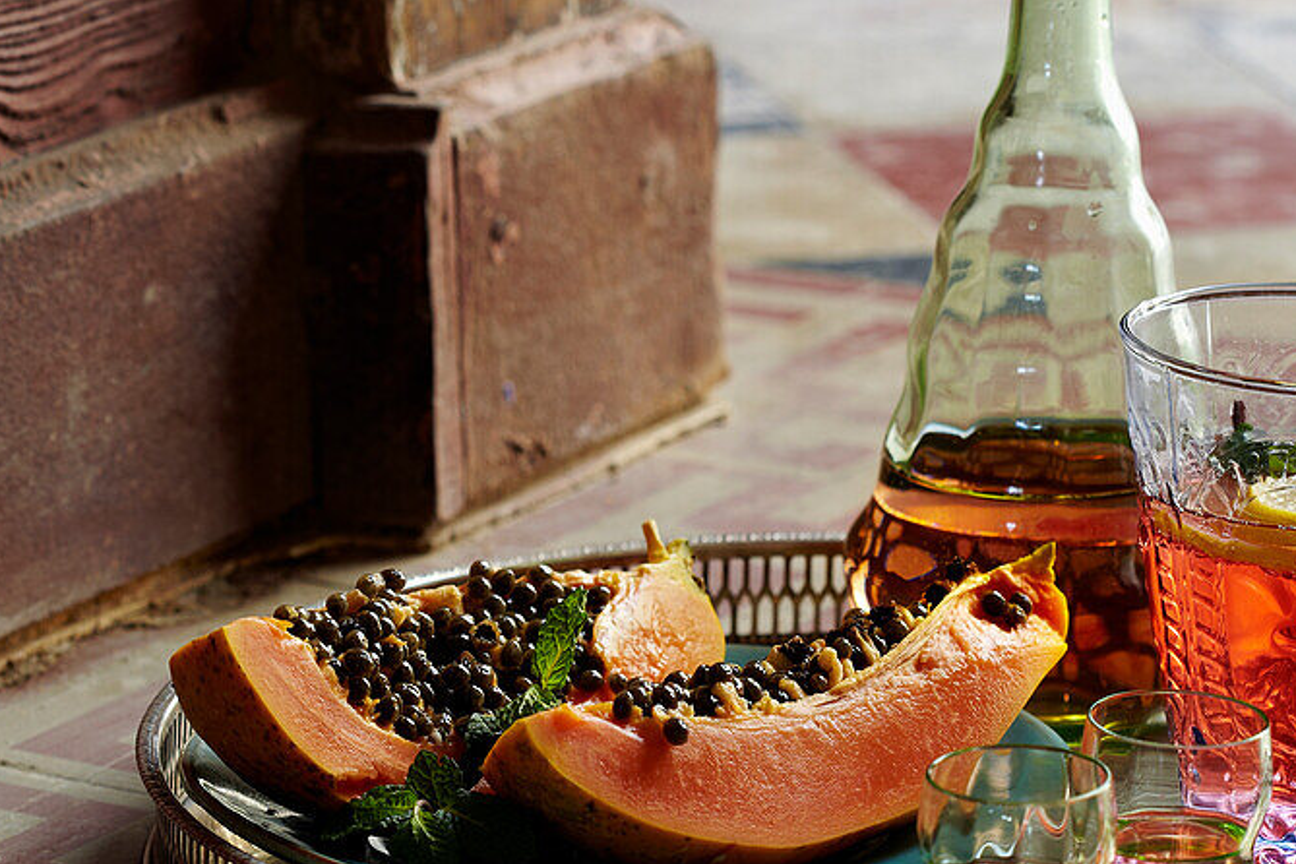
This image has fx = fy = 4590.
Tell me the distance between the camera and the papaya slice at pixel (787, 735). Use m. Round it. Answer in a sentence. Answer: Measured from the camera, the papaya slice at pixel (787, 735) is 1.1 metres away.
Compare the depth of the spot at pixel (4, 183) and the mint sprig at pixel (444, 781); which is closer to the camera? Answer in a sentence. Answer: Between the spot at pixel (4, 183) and the mint sprig at pixel (444, 781), the one more in the foreground is the mint sprig at pixel (444, 781).
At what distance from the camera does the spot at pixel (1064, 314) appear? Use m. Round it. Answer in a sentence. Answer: The depth of the spot at pixel (1064, 314) is 1.2 metres.
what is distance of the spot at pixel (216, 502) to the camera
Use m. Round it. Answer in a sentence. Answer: The spot at pixel (216, 502) is at a depth of 1.5 metres.
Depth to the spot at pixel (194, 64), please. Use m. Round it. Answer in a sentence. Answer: The camera depth at the spot at pixel (194, 64) is 1.5 metres.
